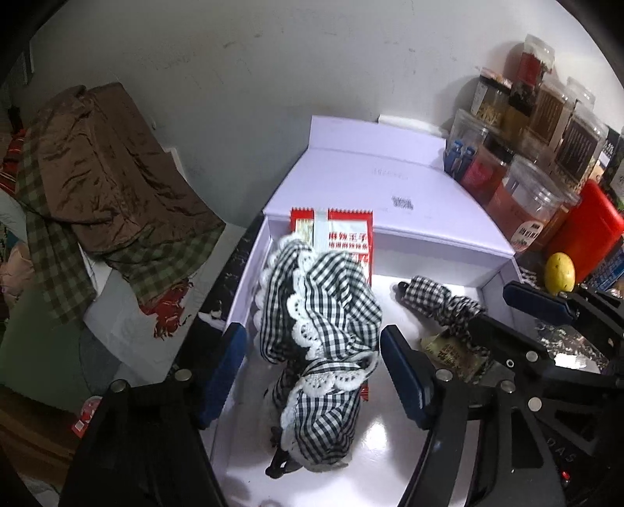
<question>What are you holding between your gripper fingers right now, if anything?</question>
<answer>Nothing; the gripper is open.</answer>
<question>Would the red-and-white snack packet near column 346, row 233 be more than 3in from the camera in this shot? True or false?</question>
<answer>True.</answer>
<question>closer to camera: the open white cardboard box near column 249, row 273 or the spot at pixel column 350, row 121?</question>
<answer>open white cardboard box near column 249, row 273</answer>
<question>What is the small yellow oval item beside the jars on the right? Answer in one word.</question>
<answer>Lemon</answer>
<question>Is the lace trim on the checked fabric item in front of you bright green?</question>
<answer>No, the lace trim is white.</answer>
